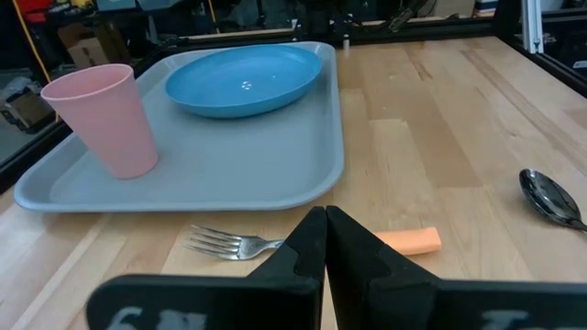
Question: Looking through the gripper camera, what's the vertical distance between the gripper's aim line and the plate seen at <245, 81>? Use a full sentence.
Answer: Relative to where the jaws point in the wrist view, the plate seen at <245, 81> is 2.2 centimetres up.

Question: how far up or down should you move the gripper, in its own frame, to line up on the fork? Use a full sentence.
Answer: From the hand camera's perspective, the fork is offset from the gripper centerline by 9.2 centimetres down.

Question: quick check: the fork left or right of the tool tip
Use a full sentence.
Answer: Aligning the TCP with the fork requires a shift to the left.

Question: How far across, left or right, is the spoon from the jaws? Use a full sentence.
Answer: With respect to the gripper tips, the lateral displacement of the spoon is 19.5 centimetres to the right.

Question: how much further does the gripper need to advance to be level with the plate seen at <245, 81>
Use a full sentence.
Answer: Along where the gripper points, the separation between its tips and the plate seen at <245, 81> is 42.8 centimetres.

Question: Give the along-axis distance from the fingertip plane to the spoon. Use a full sentence.
Answer: Depth-wise, along the approach, the spoon lies in front of the fingers by 12.1 centimetres.

